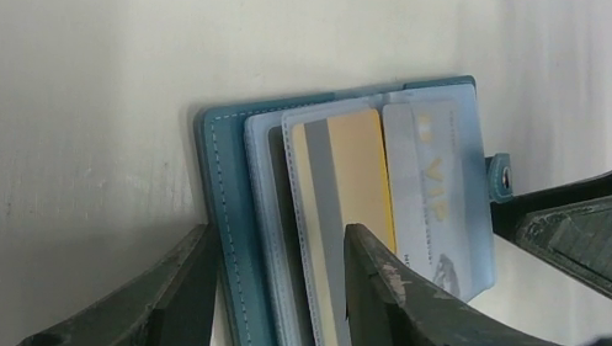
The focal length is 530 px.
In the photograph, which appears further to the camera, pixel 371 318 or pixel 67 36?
pixel 67 36

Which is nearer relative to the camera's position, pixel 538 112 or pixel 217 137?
pixel 217 137

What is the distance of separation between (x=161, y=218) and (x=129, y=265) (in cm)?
1.5

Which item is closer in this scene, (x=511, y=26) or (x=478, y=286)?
(x=478, y=286)

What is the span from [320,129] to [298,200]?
25mm

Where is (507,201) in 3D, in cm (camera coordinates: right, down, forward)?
(9.9, 1.4, 26.4)

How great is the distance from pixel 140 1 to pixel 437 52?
0.494ft

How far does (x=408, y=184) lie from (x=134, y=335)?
14.5 centimetres

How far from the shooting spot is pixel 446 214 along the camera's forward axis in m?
0.23

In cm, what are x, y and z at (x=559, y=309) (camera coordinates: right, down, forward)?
(16.6, 9.0, 35.3)

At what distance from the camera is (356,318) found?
0.396ft

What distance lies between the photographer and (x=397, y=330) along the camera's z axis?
0.08m

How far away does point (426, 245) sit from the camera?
0.21 metres

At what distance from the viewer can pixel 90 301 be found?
0.13 m

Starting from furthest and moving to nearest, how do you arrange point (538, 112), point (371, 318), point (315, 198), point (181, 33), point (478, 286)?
point (538, 112) → point (478, 286) → point (315, 198) → point (181, 33) → point (371, 318)

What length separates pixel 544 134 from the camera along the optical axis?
0.34 m

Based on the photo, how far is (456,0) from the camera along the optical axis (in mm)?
260

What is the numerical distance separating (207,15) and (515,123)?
21.4cm

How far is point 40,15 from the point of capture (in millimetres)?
119

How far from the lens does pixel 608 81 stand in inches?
17.43

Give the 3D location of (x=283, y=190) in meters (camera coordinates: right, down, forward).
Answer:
(-0.007, 0.005, 0.160)

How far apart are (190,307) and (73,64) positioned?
0.215 feet

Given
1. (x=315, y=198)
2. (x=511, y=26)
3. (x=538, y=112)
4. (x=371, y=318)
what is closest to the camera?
(x=371, y=318)
